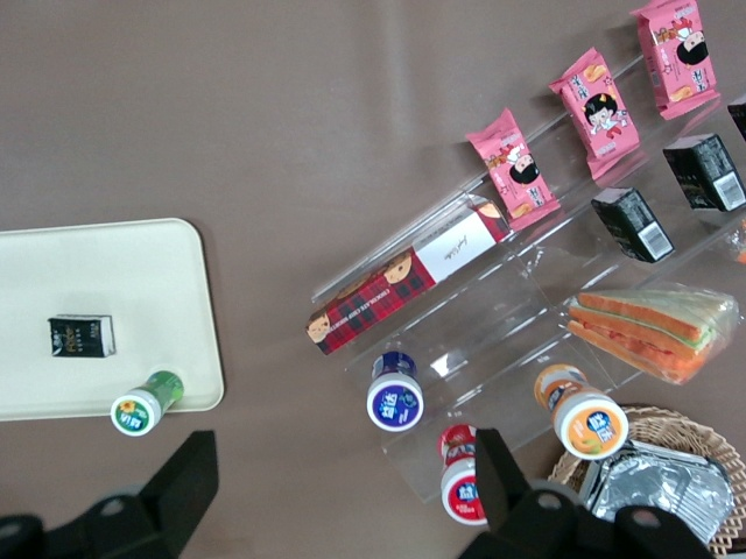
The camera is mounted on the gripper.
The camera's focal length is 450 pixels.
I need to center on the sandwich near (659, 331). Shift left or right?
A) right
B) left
A
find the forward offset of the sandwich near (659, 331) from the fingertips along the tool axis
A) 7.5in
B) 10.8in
A
